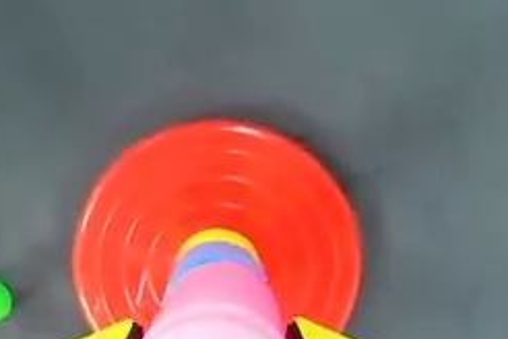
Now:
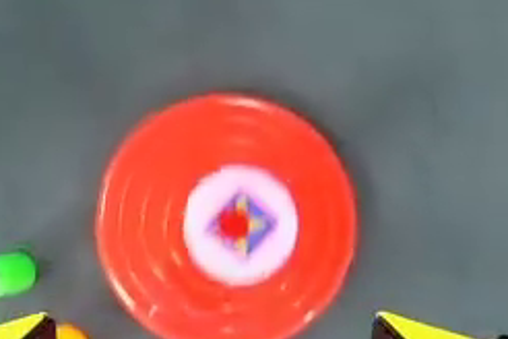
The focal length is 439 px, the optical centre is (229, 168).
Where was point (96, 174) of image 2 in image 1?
[76, 198]
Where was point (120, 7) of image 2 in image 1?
[108, 7]
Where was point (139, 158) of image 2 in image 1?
[122, 186]
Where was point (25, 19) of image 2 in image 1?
[5, 19]
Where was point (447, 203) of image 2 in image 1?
[459, 242]
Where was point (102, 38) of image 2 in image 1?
[86, 43]
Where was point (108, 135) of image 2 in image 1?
[90, 155]
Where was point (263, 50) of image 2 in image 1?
[267, 63]
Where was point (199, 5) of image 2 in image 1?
[196, 7]
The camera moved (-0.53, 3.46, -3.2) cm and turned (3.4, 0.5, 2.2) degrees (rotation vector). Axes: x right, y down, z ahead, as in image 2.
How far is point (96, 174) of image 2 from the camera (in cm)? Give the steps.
Match in image 1: (76, 198)
Lens distortion: too large to triangulate
Estimated depth ≈ 29.8 cm
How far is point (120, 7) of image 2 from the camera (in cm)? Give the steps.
Match in image 1: (108, 7)
Lens distortion: too large to triangulate
Estimated depth ≈ 31.5 cm
